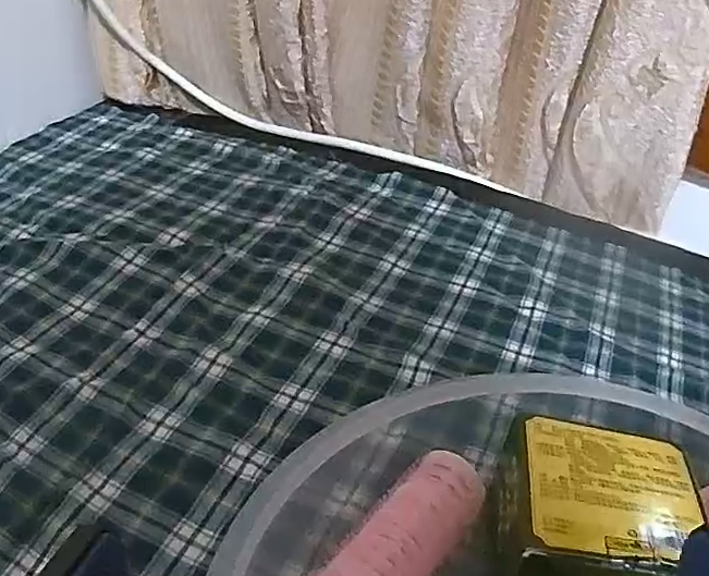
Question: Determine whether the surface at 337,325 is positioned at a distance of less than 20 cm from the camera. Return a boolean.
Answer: false

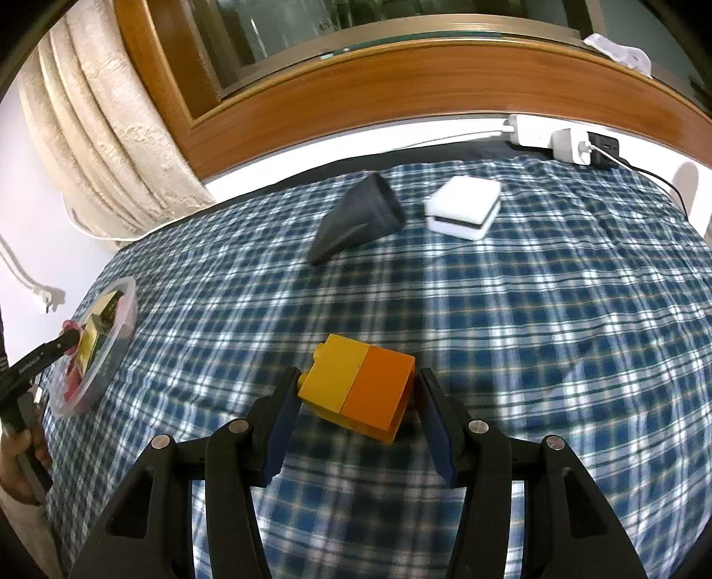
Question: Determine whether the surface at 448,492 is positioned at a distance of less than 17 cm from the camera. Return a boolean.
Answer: true

